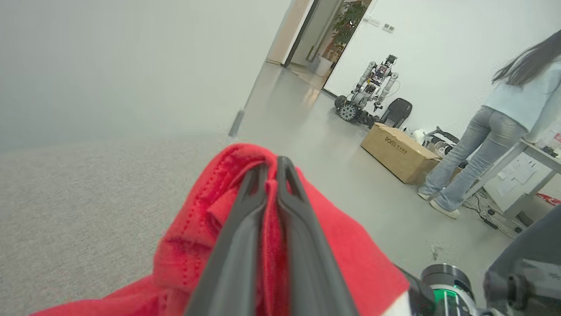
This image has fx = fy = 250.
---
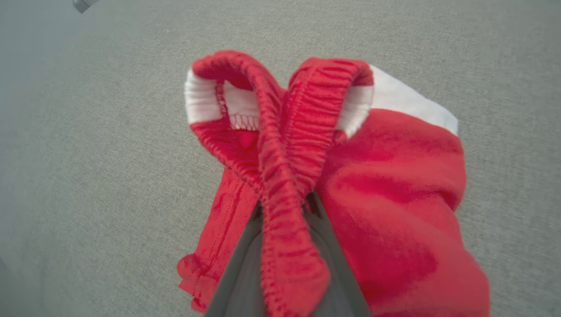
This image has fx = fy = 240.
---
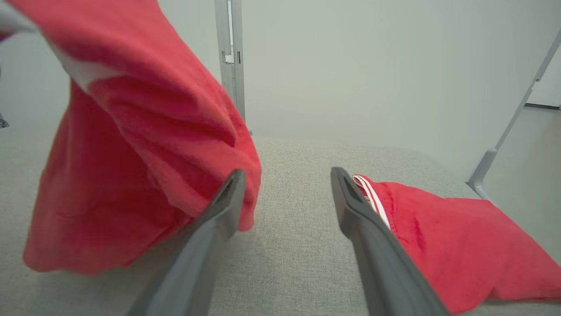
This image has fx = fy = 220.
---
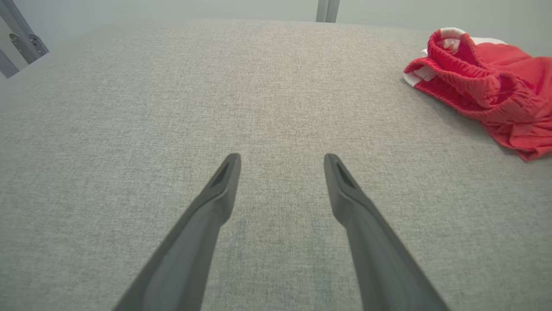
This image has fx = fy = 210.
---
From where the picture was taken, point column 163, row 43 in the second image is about 0.31 metres away.
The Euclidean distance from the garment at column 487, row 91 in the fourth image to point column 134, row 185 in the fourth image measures 0.28 metres.
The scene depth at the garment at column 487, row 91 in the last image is 0.16 metres.
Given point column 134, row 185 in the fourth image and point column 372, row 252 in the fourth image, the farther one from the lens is point column 134, row 185 in the fourth image.
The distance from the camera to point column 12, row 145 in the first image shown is 0.52 metres.
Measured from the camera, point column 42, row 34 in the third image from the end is 0.78 metres away.
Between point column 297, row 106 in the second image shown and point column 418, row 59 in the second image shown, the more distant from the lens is point column 418, row 59 in the second image shown.
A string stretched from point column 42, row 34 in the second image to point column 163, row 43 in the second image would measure 0.87 metres.
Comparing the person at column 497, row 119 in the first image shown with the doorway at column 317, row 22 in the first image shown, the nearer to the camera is the person.
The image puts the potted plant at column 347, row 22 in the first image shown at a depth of 4.21 metres.
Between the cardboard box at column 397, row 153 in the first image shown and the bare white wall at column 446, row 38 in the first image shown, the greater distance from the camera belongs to the bare white wall.
